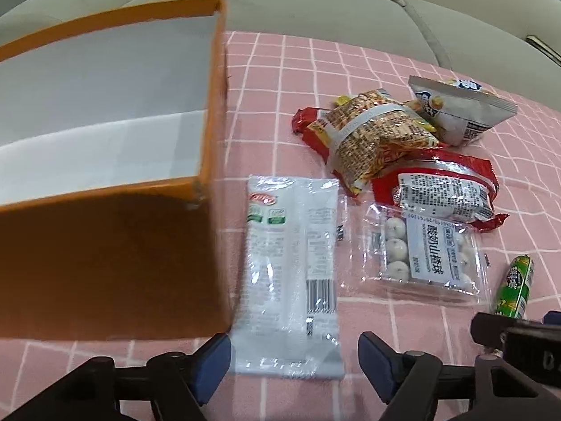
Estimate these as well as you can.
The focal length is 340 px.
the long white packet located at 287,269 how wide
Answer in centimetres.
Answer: Close to 5.3 centimetres.
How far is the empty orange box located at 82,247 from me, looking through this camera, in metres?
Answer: 0.094 metres, roughly.
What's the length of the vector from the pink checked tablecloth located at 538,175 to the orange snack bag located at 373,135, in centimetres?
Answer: 24.4 centimetres or so.
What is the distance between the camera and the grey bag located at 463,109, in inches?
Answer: Around 9.9 inches.
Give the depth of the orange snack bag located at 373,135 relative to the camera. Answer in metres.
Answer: I'd estimate 0.218 metres.
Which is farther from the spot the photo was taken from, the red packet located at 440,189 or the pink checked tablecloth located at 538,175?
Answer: The pink checked tablecloth is more distant.
